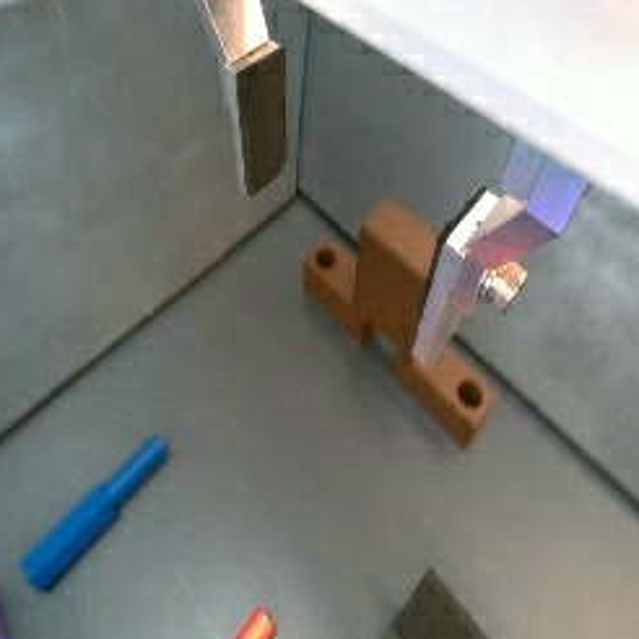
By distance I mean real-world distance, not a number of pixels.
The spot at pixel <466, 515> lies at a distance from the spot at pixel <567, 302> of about one hundred forty-seven millimetres.
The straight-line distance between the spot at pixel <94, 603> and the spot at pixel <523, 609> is two hundred eighty millimetres.
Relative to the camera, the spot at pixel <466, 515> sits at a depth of two hundred ninety-two millimetres.
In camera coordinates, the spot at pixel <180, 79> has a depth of three hundred sixty-seven millimetres.
